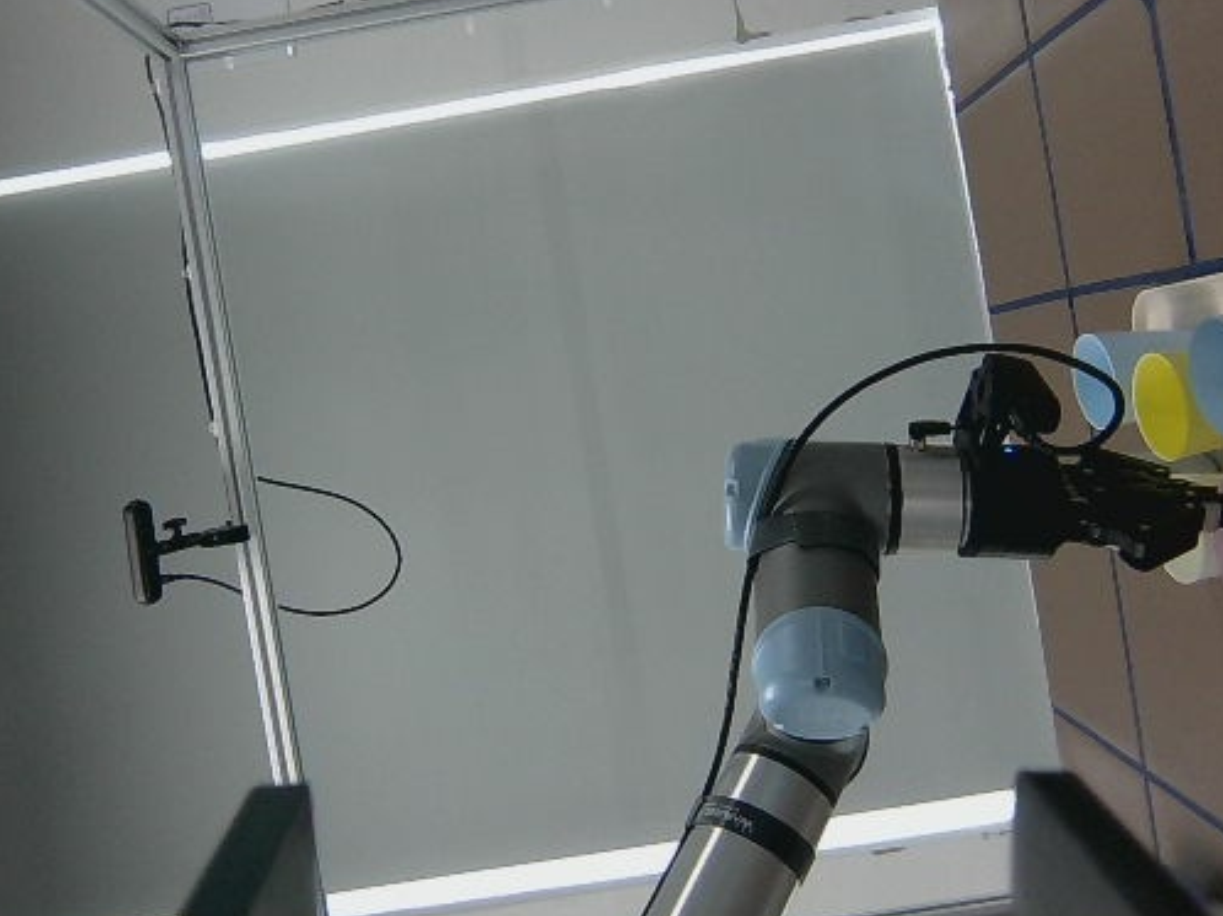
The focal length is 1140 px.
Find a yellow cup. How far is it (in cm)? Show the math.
Position in the image: (1175, 428)
Edge pixels: (1147, 358), (1192, 453)
Apparent size = √((1192 − 1147)² + (453 − 358)²) = 105 px
Actual size ≈ 7.3 cm
Depth = focal length × actual size / apparent size = 1140 × 7.3 / 105 = 79.3 cm
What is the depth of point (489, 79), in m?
2.48
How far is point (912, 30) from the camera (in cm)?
243.2
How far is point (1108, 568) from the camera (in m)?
1.13
